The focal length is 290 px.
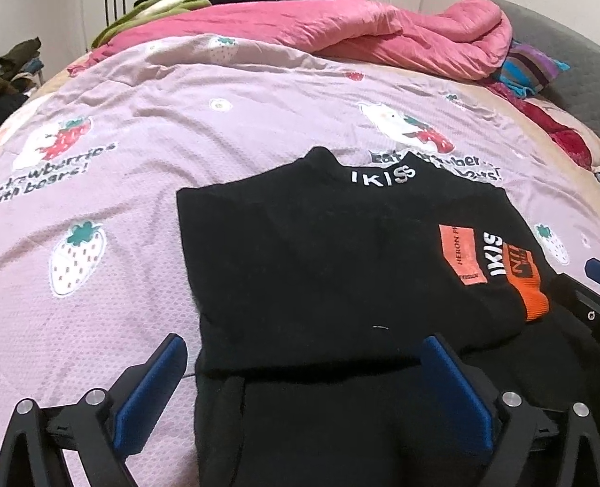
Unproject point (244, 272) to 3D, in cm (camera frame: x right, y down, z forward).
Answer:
(-3.9, 2.0, 20.0)

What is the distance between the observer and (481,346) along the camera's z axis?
189 millimetres

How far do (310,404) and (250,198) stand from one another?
17.7 centimetres

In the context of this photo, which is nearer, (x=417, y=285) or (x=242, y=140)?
(x=417, y=285)

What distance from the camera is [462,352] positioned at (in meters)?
0.185

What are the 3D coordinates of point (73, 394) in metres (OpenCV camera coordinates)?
(-0.152, 0.098, 0.128)

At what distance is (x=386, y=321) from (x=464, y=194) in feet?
0.742

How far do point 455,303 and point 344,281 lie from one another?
9.6cm

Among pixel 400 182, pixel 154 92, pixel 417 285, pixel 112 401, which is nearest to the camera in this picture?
pixel 112 401

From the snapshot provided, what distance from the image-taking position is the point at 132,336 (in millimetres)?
166

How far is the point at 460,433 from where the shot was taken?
0.213ft

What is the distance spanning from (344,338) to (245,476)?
0.331ft

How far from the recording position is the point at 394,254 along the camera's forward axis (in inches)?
9.19

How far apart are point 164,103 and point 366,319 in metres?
0.400

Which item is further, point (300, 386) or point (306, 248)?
point (306, 248)

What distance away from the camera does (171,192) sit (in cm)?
25.6

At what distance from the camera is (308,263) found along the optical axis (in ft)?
0.691

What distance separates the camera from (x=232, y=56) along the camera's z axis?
477 mm

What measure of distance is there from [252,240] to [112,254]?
0.120 meters

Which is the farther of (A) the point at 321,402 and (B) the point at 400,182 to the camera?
(B) the point at 400,182

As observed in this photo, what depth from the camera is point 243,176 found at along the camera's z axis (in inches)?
11.21

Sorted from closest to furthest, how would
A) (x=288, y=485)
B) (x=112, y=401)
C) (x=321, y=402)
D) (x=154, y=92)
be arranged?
(x=112, y=401) < (x=288, y=485) < (x=321, y=402) < (x=154, y=92)

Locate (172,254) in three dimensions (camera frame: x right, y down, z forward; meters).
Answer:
(-0.102, 0.008, 0.216)
